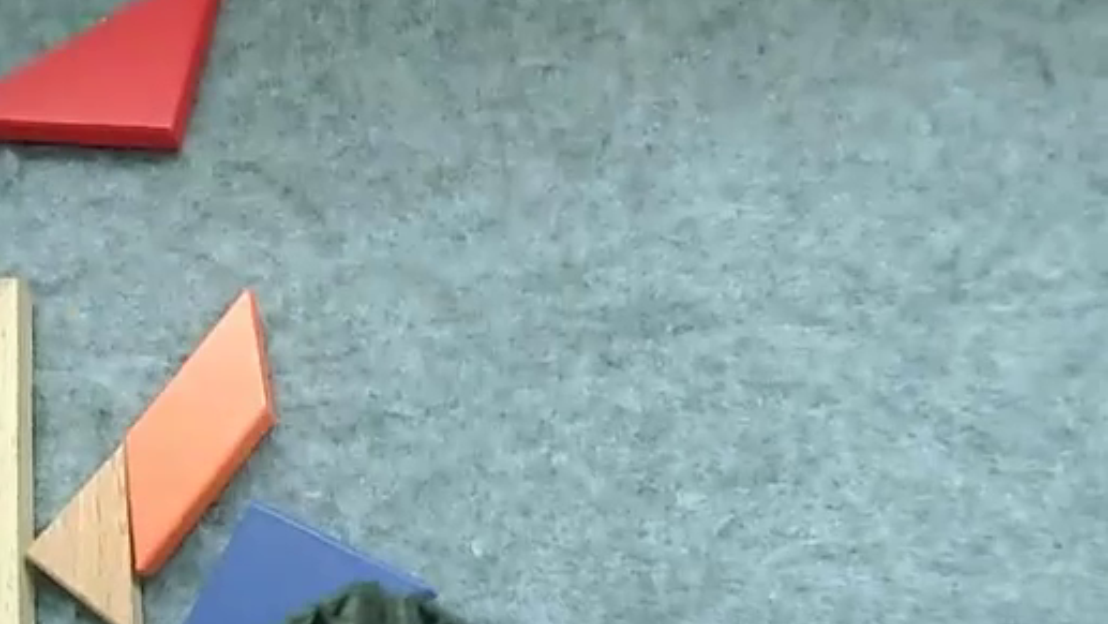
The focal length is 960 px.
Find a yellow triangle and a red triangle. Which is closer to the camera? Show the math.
Yellow triangle: at (82, 550), depth ≈ 22.3 cm
Red triangle: at (114, 84), depth ≈ 27.9 cm
Compare the depths: 22.3 < 27.9
Closer to the camera: yellow triangle
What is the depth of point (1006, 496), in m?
0.228
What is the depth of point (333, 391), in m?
0.247
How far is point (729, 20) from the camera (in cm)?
29.1
